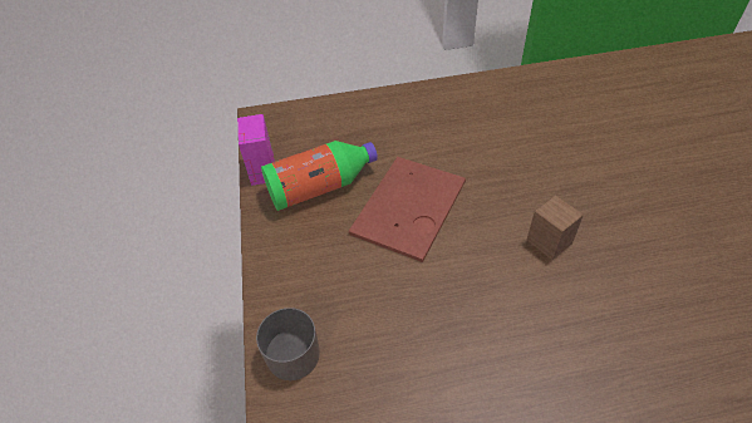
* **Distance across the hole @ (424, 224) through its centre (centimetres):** 3.3
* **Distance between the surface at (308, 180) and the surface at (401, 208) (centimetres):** 14.1
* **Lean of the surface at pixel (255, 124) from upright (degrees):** 90
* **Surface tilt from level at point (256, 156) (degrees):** 90
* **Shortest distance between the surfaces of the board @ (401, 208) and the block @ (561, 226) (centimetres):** 11.6
